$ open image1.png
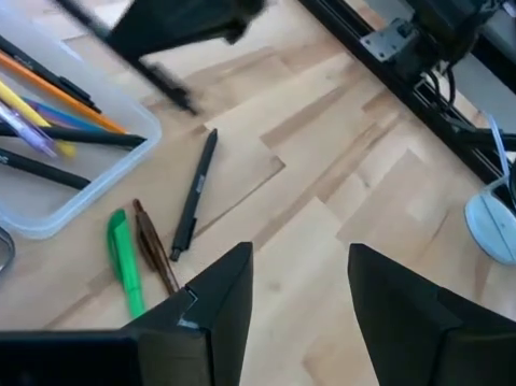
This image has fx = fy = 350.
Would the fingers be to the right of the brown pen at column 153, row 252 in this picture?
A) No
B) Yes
B
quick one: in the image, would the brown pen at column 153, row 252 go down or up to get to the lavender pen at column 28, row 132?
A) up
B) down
A
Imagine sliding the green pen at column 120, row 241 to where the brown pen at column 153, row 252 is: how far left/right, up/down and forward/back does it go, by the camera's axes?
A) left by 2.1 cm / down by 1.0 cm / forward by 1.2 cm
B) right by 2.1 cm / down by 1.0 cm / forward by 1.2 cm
B
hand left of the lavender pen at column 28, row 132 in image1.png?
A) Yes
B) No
B
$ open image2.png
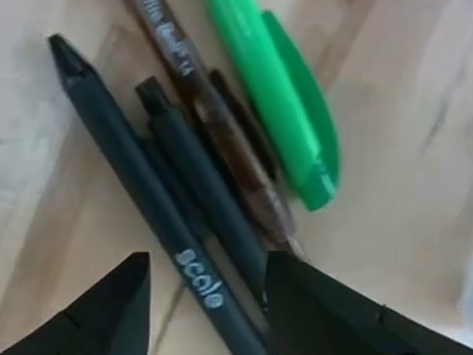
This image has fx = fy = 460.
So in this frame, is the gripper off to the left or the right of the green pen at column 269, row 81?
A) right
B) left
B
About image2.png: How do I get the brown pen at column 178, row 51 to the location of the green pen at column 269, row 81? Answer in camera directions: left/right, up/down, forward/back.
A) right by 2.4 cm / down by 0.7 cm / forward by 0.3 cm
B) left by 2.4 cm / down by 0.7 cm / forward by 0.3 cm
A
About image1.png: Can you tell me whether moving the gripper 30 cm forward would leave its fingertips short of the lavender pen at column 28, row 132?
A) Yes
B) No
B
